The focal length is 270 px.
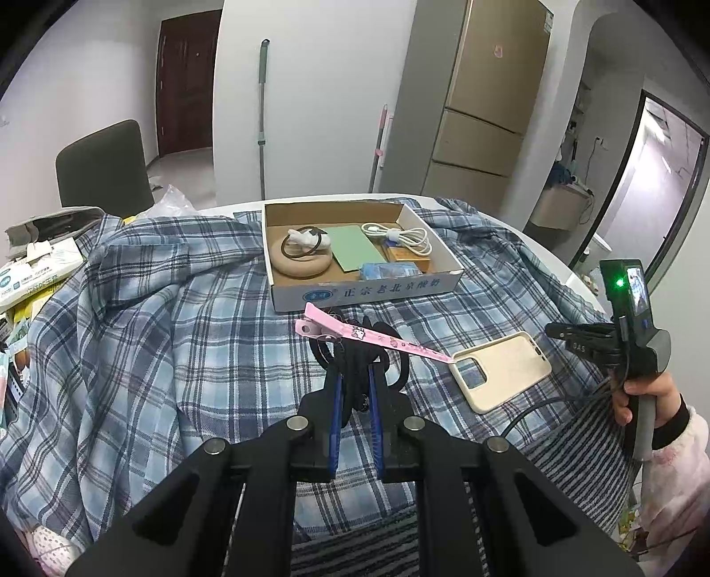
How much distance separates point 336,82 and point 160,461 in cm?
149.8

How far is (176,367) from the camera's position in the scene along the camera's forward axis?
8.18 inches

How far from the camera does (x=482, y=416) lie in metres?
0.229

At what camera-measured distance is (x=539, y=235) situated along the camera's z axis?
230.2cm

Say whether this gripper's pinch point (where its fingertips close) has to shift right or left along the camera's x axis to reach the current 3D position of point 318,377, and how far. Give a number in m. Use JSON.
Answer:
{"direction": "left", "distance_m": 0.033}

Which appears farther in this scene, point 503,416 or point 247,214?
point 247,214

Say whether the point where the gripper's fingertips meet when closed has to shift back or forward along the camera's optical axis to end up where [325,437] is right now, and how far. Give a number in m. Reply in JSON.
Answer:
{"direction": "back", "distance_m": 0.055}

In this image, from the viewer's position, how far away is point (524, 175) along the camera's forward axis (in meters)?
1.282

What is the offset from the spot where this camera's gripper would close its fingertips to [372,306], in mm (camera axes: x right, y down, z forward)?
(21, -27, 182)

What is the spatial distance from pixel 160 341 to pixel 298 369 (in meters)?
0.139

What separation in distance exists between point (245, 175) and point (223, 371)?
1.325m

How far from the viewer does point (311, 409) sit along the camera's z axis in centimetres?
8.8

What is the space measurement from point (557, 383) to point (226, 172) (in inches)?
59.96

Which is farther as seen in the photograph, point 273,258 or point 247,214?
point 247,214

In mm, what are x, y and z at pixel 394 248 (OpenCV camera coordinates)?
(56, -72, 378)

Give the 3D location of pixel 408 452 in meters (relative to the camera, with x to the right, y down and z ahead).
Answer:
(0.016, 0.045, 0.070)

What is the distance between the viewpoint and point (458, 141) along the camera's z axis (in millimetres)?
968

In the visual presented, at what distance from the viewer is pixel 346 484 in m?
0.173

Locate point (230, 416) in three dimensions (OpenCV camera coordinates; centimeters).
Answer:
(-10.3, 9.7, 19.6)

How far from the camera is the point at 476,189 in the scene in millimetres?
1177

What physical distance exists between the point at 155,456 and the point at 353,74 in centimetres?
153.2

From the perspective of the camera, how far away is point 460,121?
89.4 cm

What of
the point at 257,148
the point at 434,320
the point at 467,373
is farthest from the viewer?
the point at 257,148

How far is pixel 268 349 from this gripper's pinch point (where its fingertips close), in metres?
0.148

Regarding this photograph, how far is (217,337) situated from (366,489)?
197mm

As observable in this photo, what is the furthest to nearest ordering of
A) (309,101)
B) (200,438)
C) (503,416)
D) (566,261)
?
(566,261) → (309,101) → (503,416) → (200,438)

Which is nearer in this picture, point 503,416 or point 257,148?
point 503,416
